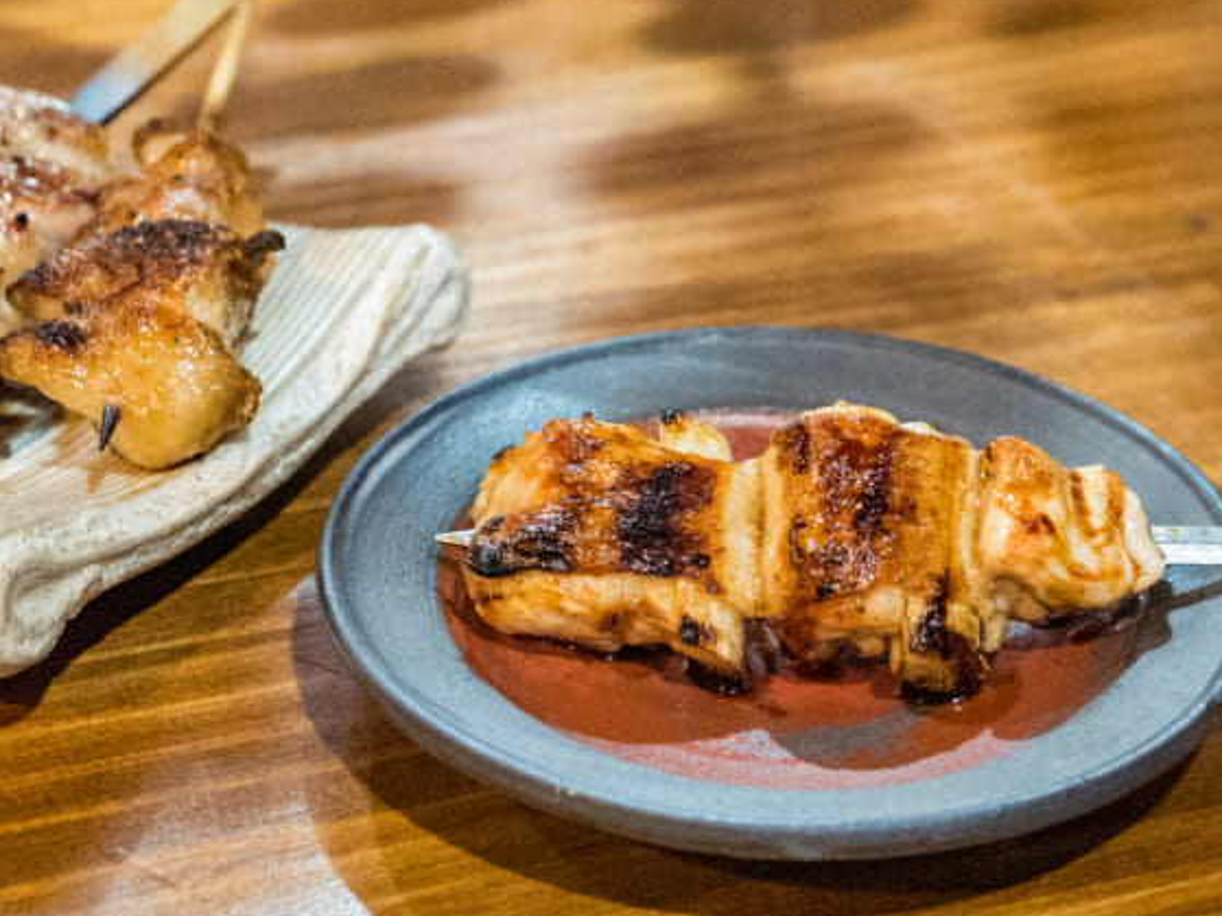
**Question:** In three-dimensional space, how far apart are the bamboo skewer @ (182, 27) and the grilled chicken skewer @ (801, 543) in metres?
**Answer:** about 0.233 m

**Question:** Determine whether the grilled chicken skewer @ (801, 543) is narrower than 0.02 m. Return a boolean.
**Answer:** false

